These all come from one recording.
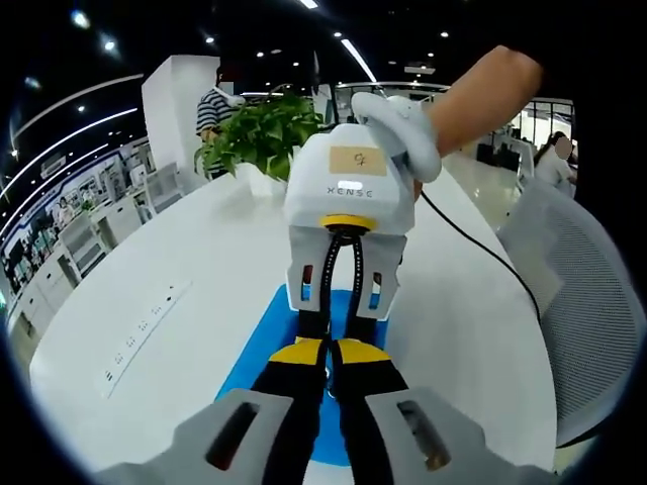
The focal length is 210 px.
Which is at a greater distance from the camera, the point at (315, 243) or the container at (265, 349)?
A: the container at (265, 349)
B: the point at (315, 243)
A
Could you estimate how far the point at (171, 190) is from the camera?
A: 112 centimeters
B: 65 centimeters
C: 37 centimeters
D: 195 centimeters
D
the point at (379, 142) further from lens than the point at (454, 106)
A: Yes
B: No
B
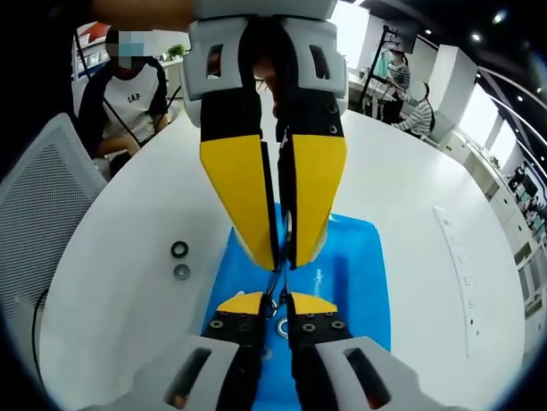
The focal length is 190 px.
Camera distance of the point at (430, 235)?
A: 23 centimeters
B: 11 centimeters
A
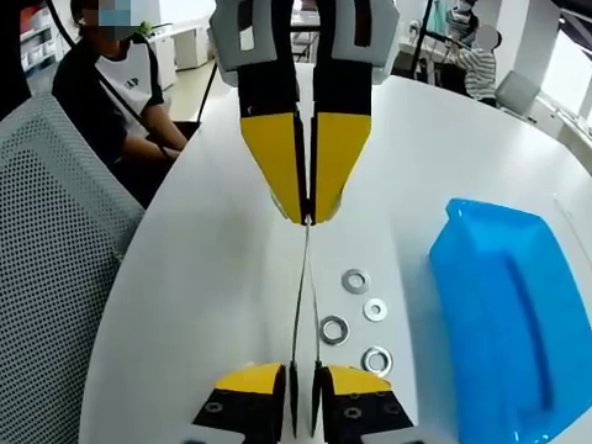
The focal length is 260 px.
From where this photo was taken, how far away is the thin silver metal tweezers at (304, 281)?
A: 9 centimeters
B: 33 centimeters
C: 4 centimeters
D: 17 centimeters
D
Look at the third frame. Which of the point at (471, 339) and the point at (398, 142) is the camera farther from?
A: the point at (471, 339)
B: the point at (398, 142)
B
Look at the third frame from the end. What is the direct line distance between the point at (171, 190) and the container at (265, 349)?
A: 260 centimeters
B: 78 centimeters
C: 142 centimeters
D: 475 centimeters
A
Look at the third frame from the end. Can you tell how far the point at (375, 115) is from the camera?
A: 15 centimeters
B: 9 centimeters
B
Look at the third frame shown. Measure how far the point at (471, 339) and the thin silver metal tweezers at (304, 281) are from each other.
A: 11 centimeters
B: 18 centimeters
A
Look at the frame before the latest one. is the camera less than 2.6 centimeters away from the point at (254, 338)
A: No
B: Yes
A
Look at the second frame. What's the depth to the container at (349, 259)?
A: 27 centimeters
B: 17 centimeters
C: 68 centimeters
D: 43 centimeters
B
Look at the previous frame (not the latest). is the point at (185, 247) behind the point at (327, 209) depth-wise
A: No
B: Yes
B
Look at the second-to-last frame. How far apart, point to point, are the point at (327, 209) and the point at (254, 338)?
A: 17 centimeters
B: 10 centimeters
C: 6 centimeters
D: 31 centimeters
C
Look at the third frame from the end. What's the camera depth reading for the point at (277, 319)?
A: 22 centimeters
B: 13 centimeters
A
